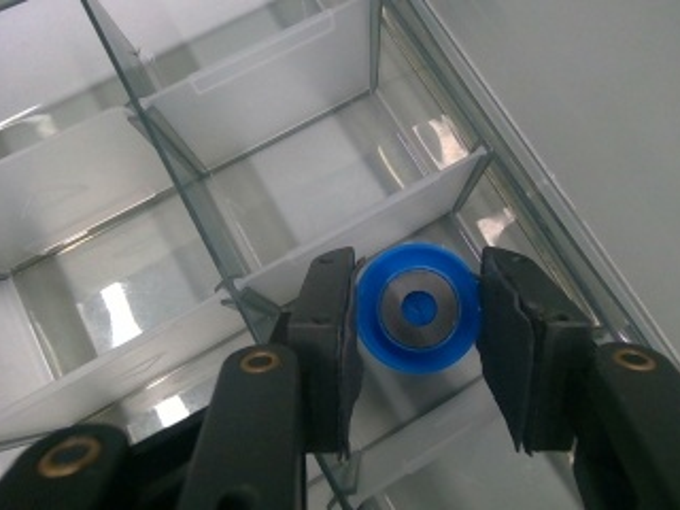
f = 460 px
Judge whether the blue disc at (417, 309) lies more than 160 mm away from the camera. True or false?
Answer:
False.
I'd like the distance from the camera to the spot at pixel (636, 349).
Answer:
6.4 cm.
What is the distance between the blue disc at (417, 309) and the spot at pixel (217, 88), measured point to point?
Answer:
7.2 cm.
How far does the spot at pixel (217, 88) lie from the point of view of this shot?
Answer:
11.4 cm.
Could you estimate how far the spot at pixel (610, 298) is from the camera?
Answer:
13.2 cm.
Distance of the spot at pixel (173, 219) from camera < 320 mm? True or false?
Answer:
True.
